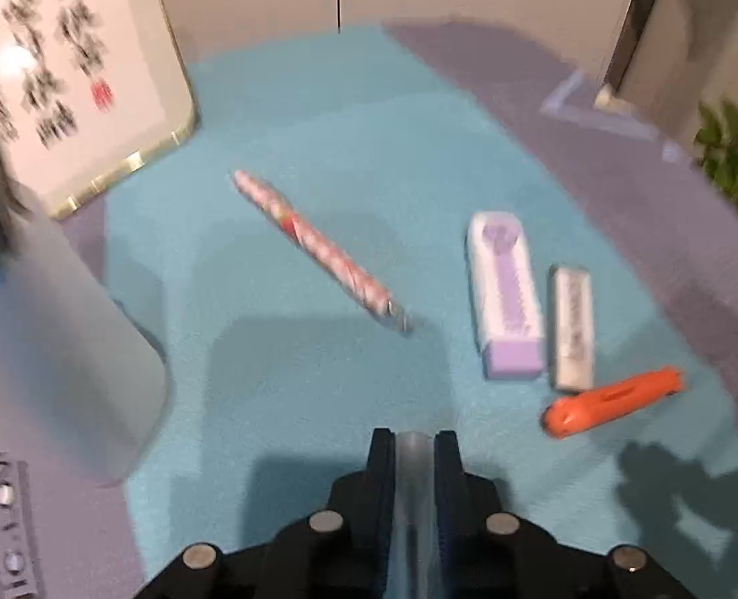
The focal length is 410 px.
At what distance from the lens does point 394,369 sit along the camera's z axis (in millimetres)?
152

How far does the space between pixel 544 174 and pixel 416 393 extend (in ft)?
0.512

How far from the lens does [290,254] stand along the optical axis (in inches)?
7.31

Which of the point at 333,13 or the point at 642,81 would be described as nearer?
the point at 333,13

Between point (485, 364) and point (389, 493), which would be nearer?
point (389, 493)

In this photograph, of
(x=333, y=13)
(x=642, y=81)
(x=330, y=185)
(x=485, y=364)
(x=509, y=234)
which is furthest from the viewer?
(x=642, y=81)

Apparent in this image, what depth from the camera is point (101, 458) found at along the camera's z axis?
4.50 inches

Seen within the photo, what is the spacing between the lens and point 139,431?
0.125m

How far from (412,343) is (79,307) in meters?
0.117

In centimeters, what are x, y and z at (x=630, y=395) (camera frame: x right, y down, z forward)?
(9.9, 3.5, 13.1)

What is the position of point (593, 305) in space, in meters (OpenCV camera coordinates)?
(0.100, 0.001, 0.165)

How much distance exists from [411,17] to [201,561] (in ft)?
2.178

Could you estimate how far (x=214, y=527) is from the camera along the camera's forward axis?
0.392ft

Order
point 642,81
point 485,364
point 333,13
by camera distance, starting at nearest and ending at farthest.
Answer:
1. point 485,364
2. point 333,13
3. point 642,81

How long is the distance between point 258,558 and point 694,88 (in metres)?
0.913

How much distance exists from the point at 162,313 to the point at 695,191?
0.340m

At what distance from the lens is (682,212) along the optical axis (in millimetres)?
206

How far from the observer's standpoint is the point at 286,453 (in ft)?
0.443

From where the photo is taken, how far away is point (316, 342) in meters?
0.160

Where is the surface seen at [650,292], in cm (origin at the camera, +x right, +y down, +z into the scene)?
(13.8, -0.7, 17.0)

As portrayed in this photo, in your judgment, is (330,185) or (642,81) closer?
(330,185)

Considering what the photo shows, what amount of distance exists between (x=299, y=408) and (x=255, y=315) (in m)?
0.046

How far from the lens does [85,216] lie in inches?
8.46
